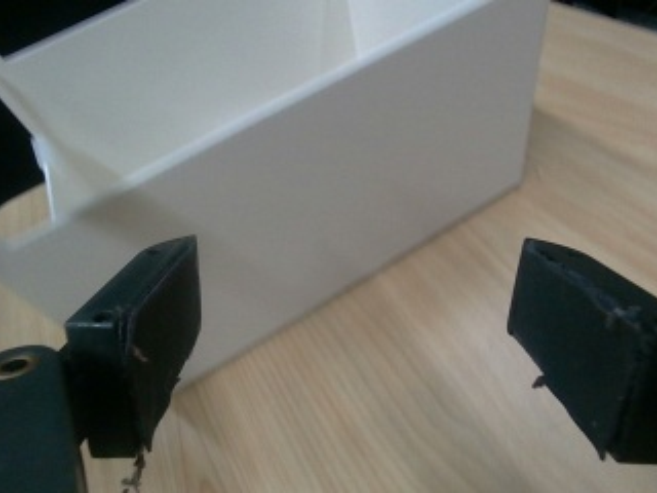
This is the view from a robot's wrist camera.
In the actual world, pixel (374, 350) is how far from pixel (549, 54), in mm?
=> 319 millimeters.
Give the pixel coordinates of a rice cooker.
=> Rice cooker not found.
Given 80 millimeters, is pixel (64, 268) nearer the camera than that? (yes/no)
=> No.
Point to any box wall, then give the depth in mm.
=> (308, 194), 221 millimeters
